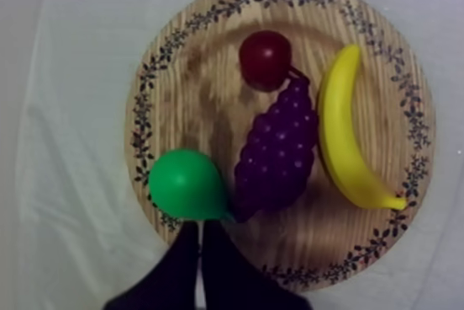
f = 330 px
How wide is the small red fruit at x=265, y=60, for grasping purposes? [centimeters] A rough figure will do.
5 cm, roughly.
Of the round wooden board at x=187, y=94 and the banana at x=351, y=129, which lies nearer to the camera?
The banana is nearer the lens.
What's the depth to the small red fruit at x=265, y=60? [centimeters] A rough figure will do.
Depth: 27 cm.
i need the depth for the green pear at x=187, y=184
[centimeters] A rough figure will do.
It's roughly 29 cm from the lens.
